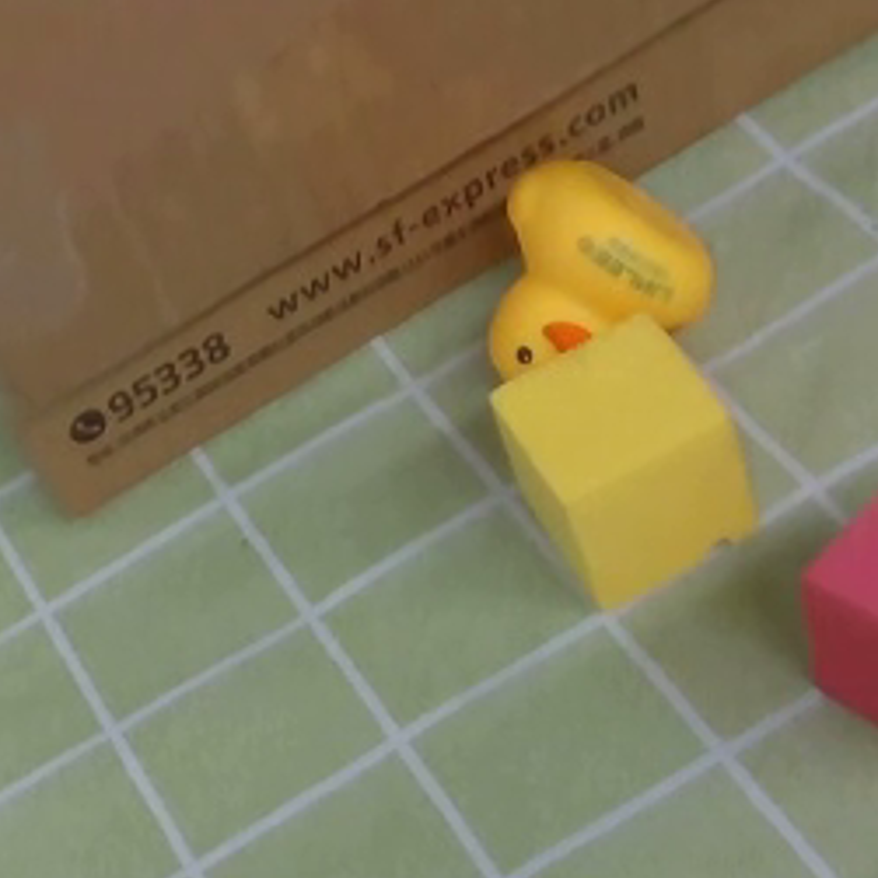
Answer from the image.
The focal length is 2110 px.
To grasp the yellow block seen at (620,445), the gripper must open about 4.2 centimeters.
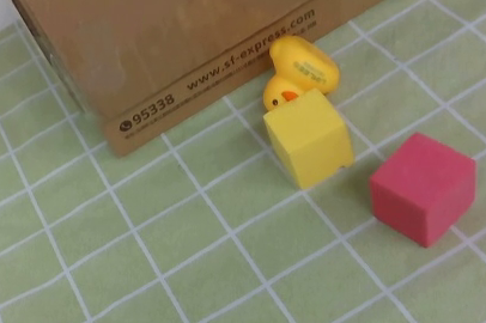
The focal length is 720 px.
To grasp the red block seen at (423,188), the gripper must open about 5.2 centimeters.
